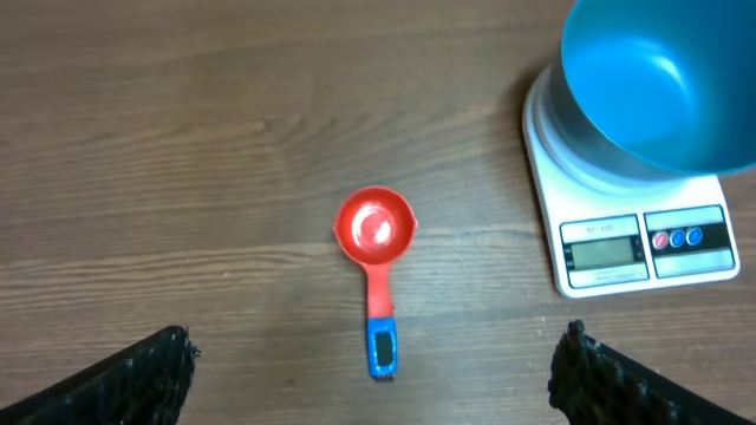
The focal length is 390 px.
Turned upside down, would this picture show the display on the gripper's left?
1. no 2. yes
2. yes

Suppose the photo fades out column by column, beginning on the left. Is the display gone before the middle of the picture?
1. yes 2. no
2. no

